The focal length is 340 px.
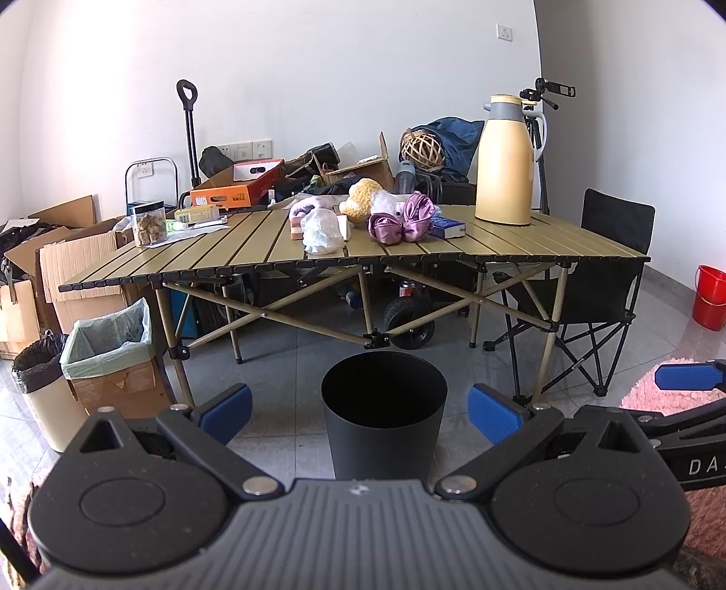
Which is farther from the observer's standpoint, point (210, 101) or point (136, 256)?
point (210, 101)

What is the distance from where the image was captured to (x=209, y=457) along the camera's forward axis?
6.6 cm

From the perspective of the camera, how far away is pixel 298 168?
1.300 metres

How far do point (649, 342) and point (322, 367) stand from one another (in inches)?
55.48

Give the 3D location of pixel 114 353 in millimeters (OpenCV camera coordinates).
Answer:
(-482, 97, 527)

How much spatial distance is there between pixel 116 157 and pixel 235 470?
1.824 m

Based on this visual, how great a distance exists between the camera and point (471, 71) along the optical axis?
1.325 m

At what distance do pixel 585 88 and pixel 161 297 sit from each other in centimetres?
295.3

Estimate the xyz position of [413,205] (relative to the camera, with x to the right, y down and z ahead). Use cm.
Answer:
(8.5, -16.1, 54.1)

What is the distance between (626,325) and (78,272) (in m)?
1.714

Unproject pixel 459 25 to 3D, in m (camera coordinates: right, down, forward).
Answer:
(0.488, -1.392, 1.218)

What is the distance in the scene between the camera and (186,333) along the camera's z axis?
1.229 m

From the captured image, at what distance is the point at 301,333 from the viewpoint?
4.252 feet

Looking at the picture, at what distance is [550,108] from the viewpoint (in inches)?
73.50

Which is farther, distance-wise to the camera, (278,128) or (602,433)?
(278,128)

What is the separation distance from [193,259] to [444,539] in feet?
1.857

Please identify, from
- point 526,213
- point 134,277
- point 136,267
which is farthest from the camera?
point 526,213

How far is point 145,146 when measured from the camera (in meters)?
1.250

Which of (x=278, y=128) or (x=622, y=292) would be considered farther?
(x=278, y=128)

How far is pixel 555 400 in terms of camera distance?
0.872 meters

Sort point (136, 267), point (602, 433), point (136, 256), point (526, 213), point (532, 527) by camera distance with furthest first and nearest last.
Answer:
point (526, 213) > point (136, 256) > point (136, 267) > point (602, 433) > point (532, 527)

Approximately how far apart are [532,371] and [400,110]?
1232mm

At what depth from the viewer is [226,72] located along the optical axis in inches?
46.64
